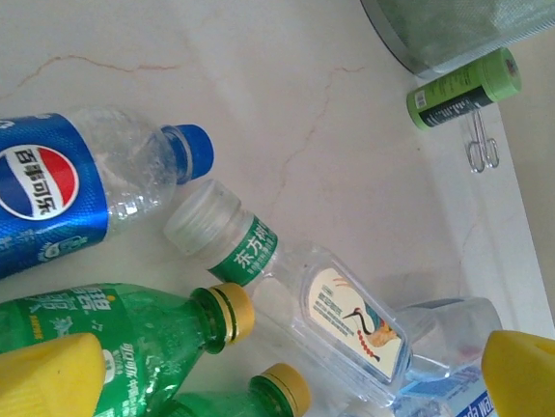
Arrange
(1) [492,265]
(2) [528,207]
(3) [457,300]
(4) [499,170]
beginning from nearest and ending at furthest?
(3) [457,300] → (1) [492,265] → (4) [499,170] → (2) [528,207]

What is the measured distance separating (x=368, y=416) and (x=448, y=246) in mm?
258

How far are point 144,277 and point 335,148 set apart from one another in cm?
20.0

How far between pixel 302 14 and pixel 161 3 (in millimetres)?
146

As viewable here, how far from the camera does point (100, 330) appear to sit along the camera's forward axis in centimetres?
12.9

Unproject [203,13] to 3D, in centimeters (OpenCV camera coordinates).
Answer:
(-5.3, -13.9, 27.0)

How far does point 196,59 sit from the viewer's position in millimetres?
257

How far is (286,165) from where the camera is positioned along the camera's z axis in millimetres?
288

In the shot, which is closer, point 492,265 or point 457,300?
point 457,300

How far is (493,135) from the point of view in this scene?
2.011 feet

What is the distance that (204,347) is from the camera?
17.3 centimetres

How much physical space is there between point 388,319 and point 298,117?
17.2cm

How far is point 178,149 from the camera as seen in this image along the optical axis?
19.1 cm

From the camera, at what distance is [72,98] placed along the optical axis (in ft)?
0.652

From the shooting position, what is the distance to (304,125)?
12.32 inches

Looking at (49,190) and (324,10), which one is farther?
(324,10)

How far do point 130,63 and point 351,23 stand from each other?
266mm

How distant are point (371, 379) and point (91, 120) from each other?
0.632ft

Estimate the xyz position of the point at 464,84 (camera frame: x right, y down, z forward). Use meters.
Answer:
(0.194, -0.129, 0.388)

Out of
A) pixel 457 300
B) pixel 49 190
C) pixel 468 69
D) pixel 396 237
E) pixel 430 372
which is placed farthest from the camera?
pixel 468 69

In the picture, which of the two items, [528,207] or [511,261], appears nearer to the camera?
[511,261]

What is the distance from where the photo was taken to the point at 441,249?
41.5 cm

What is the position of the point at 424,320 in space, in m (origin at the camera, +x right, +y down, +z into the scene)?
(0.113, 0.087, 0.289)
